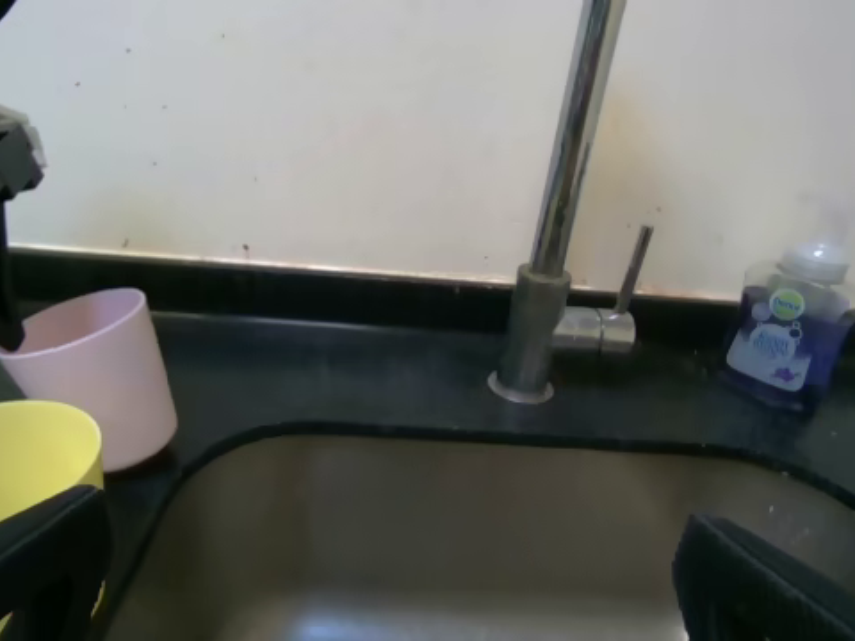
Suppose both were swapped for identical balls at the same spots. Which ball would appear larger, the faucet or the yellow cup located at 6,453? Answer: The yellow cup.
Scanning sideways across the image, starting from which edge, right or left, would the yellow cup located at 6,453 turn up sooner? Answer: Left.
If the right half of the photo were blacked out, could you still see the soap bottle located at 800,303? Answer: No.
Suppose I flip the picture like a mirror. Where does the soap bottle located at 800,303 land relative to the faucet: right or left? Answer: Left.
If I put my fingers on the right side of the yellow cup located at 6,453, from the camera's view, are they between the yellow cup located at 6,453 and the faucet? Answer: Yes.
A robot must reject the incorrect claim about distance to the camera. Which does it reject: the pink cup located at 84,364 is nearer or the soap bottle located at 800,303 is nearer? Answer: The soap bottle is nearer.
